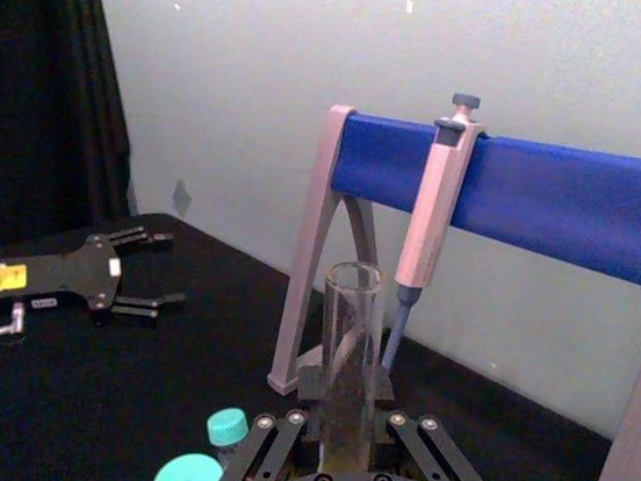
Between point (195,124) and point (436,273), which is at greater depth? Answer: point (195,124)
Between point (73,178) and point (244,157), which is at greater depth? Answer: point (73,178)
Between point (323,38) and point (9,304), which is at greater depth? Answer: point (323,38)
Point (498,66): more than 20 centimeters from the lens or not? Yes or no? Answer: yes
Distance of point (498,66) relative to point (244,157)? Answer: 41 centimeters
How far is point (9,304) from point (436,273)? Answer: 40 centimeters
